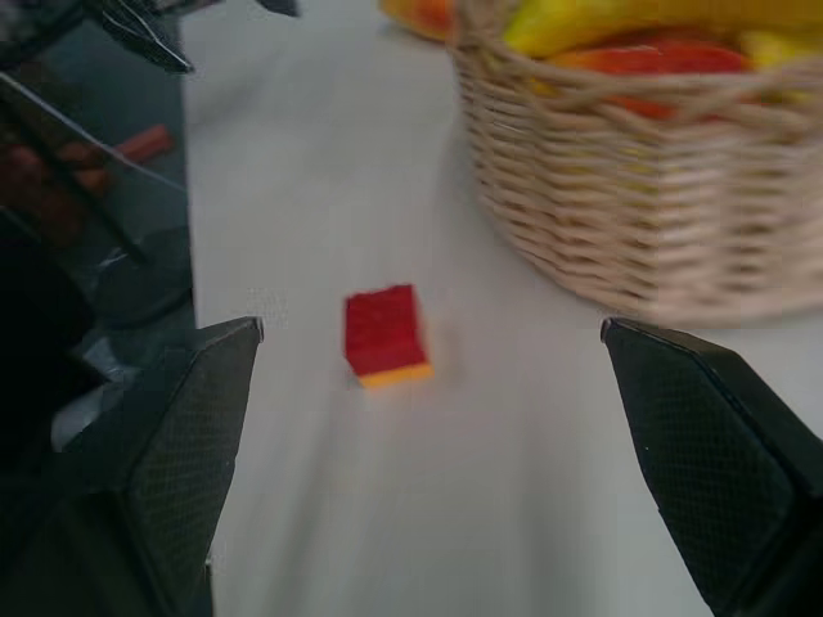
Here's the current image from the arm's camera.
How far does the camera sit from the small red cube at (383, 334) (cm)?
19.0 centimeters
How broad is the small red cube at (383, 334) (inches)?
1.1 inches
